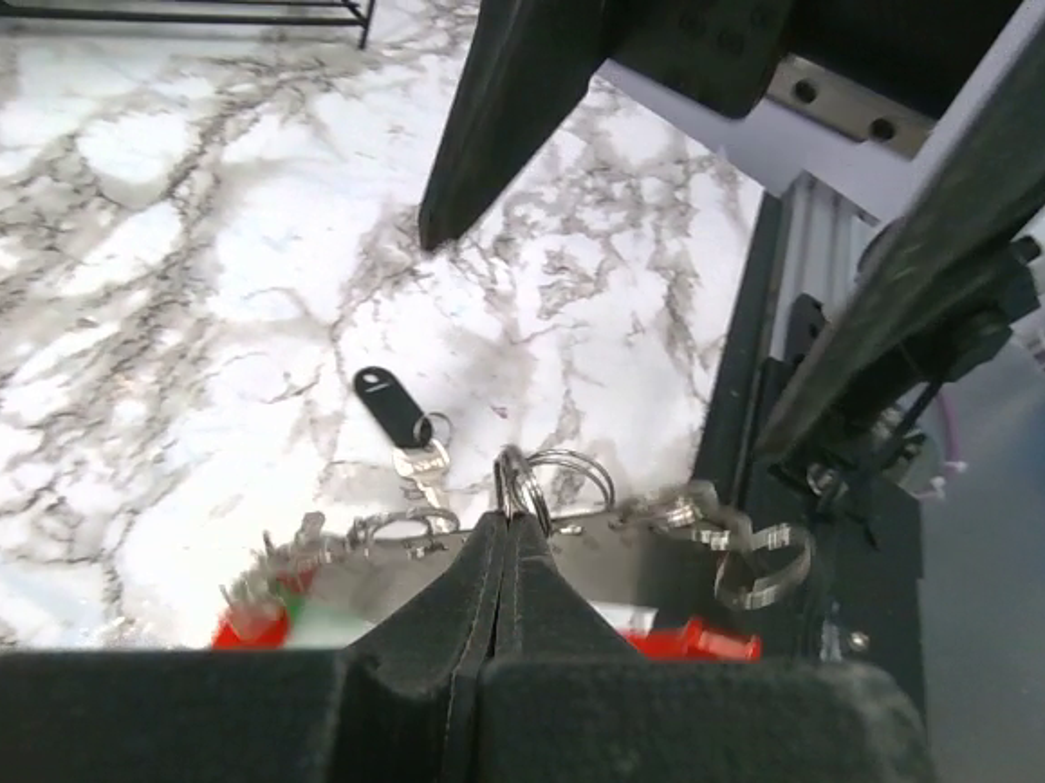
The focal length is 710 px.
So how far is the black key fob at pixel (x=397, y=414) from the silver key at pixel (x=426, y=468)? Approx. 30 millimeters
